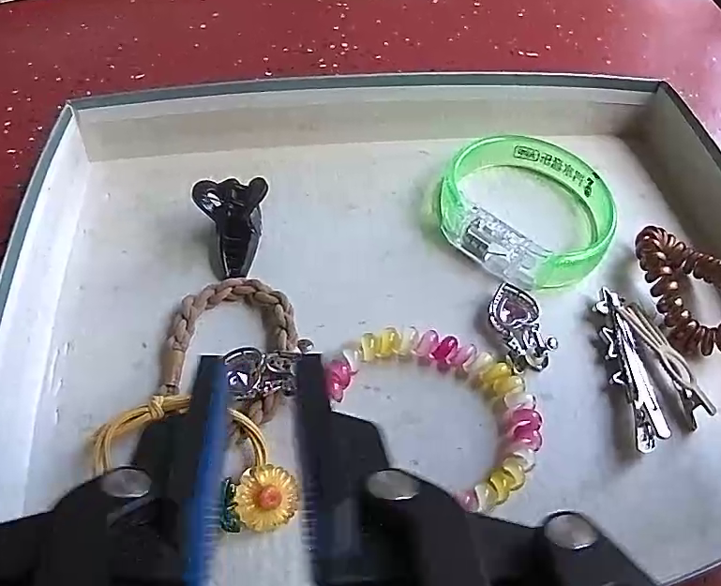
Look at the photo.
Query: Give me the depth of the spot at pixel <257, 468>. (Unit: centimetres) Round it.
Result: 16
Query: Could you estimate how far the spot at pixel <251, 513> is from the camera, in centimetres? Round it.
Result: 15
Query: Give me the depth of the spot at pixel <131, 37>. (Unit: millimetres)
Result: 313
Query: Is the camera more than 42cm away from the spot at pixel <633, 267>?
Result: no
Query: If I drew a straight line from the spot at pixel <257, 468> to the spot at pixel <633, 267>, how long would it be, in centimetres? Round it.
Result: 17
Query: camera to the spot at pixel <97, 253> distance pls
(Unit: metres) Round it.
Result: 0.21
